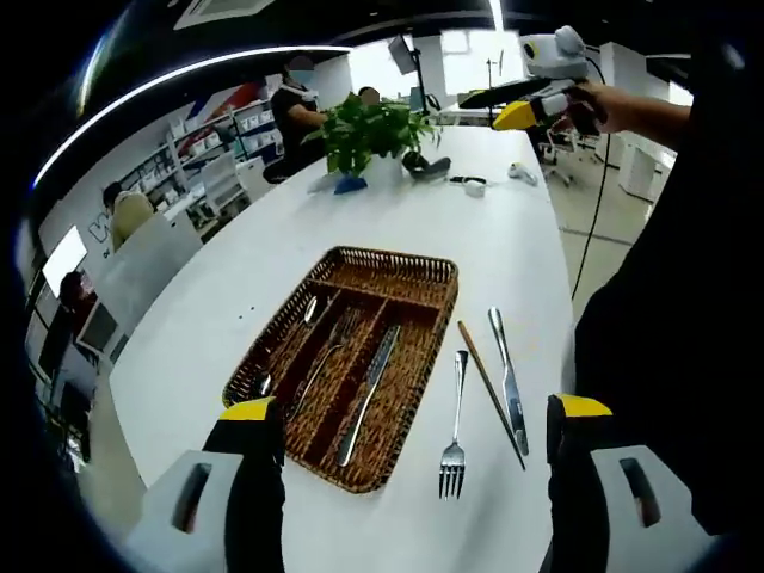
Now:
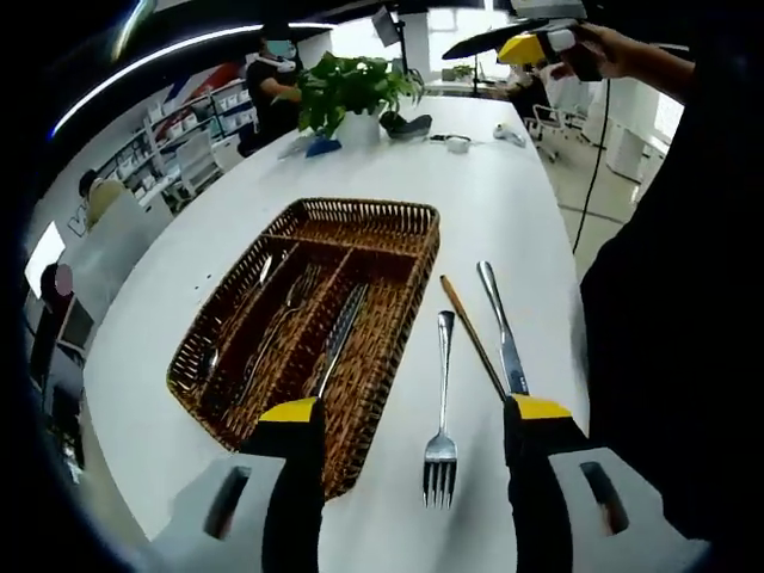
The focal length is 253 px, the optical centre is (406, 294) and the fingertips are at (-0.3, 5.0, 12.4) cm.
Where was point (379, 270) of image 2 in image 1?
[408, 316]
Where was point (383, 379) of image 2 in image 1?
[414, 403]
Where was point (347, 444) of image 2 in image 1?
[386, 450]
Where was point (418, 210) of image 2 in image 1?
[440, 264]
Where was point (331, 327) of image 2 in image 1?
[370, 361]
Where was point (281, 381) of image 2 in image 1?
[333, 404]
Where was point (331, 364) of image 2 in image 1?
[371, 391]
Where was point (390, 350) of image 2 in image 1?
[419, 382]
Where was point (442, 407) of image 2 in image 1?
[456, 424]
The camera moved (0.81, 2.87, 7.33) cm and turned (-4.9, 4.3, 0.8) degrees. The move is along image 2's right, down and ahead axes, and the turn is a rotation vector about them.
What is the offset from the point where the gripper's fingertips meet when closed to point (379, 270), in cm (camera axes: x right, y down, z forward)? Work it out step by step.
Same point in image 1: (408, 316)
Lens distortion: small
With the camera's turn undone = (408, 316) rotated by (4.9, -4.3, -0.8) degrees = (389, 294)
Parallax in y = 294 − 270 = 24 px
Pixels from centre = 294 − 294 = 0 px
Depth = (focal length × move down − pixels from centre × move ahead) / parallax = (253 × 2.87 − 0 × 7.33) / 24 = (726.11 − 0) / 24 = 726.11 / 24 = 30.3 cm
Right of the camera = (x − centre x) × depth / focal length = (379 − 406) × 30.3 / 253 = -3.2 cm
Down from the camera = (y − centre y) × depth / focal length = (270 − 294) × 30.3 / 253 = -2.9 cm
Offset = (right, down, depth) − fingertips = (-3.2, -2.9, 30.3) − (-0.3, 5.0, 12.4) = (-2.9, -7.9, 17.9) cm
Between the fingers? no
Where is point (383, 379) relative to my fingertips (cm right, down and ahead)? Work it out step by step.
Same point in image 1: (414, 403)
Lens distortion: too large to triangulate
Depth by eye ≈ 20.9 cm
Right of the camera ≈ -2.0 cm
Down from the camera ≈ 7.3 cm
Offset = (right, down, depth) − fingertips = (-2.0, 7.3, 20.9) − (-0.3, 5.0, 12.4) = (-1.7, 2.3, 8.5) cm
Between the fingers? no
